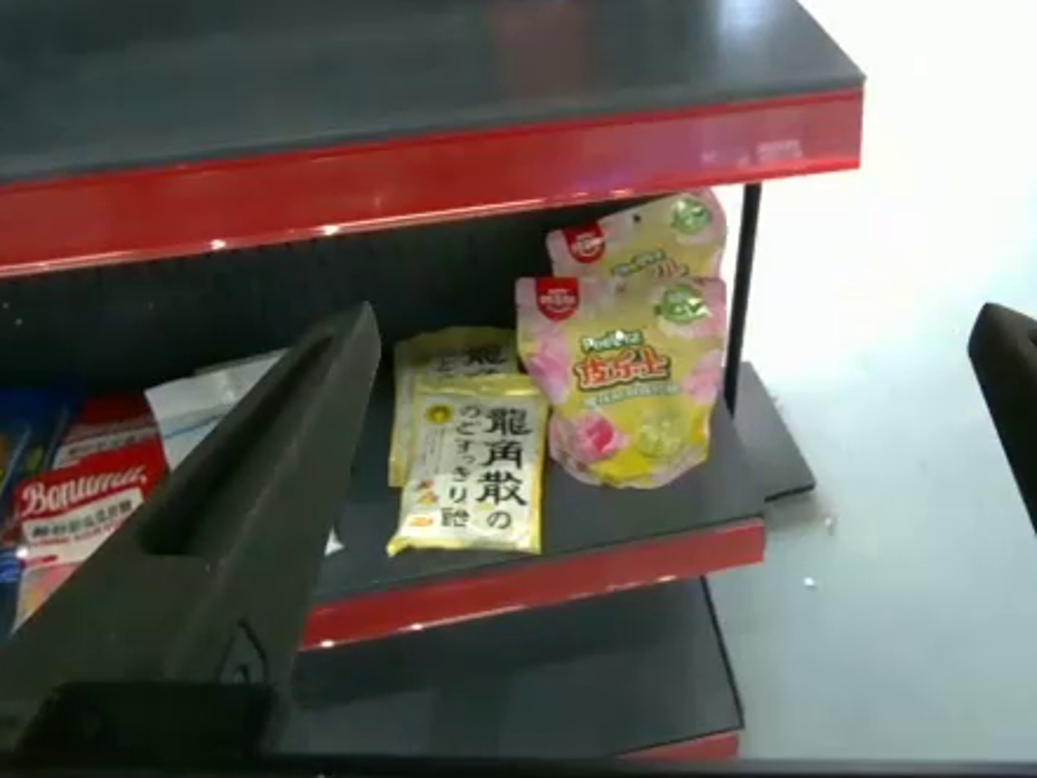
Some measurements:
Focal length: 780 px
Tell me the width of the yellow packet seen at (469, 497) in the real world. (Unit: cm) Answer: 12.2 cm
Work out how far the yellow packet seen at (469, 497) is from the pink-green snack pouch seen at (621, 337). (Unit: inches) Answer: 8.1 in
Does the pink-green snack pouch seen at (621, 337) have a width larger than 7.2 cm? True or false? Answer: True
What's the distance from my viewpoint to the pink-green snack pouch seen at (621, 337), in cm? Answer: 64.6 cm
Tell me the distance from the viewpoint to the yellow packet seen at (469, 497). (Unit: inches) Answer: 27.6 in
